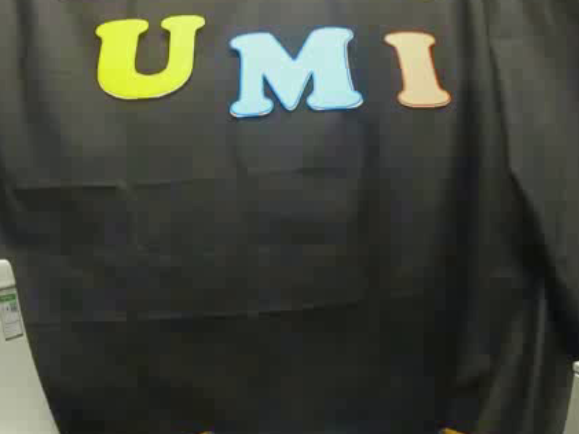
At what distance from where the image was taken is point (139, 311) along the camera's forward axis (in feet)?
3.52

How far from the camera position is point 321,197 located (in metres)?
1.21

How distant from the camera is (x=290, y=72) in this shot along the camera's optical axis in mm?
1280

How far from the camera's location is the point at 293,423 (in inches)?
42.72

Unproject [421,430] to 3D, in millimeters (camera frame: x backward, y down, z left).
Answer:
(-1135, 713, -374)

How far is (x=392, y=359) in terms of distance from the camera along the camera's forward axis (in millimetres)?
1155

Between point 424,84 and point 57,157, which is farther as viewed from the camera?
point 424,84

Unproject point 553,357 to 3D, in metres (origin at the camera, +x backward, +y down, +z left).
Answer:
(-0.880, 0.374, -0.617)

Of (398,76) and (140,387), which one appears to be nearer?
(140,387)

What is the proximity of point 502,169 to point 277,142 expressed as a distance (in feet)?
2.17

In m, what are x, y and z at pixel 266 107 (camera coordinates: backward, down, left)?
(-1.246, -0.356, 0.071)

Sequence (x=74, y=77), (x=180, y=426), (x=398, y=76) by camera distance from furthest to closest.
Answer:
(x=398, y=76)
(x=74, y=77)
(x=180, y=426)

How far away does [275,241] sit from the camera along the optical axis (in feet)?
3.83

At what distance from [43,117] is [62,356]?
74.3cm

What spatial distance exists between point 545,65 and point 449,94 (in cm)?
33.0

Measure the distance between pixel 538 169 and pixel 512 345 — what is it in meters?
0.54

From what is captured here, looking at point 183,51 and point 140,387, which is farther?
point 183,51

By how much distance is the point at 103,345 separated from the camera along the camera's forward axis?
40.90 inches

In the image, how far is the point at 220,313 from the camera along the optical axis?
110.7 centimetres

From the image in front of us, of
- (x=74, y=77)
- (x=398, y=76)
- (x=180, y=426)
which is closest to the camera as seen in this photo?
(x=180, y=426)

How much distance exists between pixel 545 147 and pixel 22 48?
5.100ft

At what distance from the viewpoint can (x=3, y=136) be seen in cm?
106.8

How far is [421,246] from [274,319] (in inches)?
18.30
